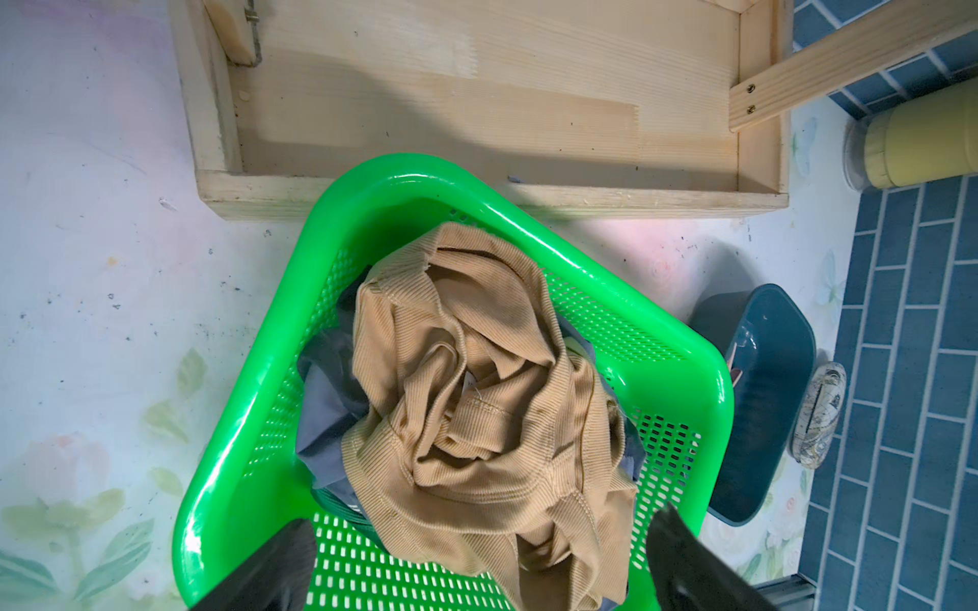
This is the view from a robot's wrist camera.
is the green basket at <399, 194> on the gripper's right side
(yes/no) No.
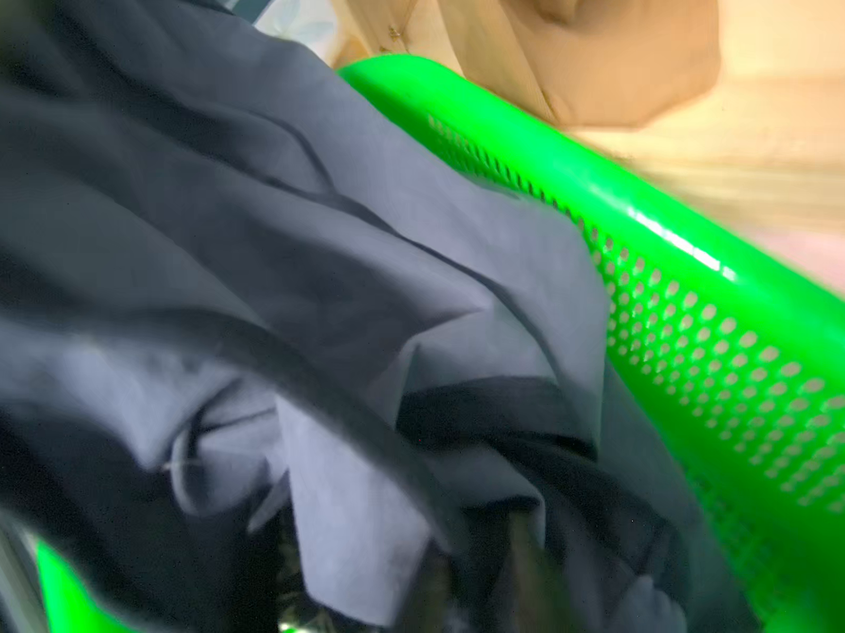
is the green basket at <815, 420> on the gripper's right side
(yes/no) Yes.
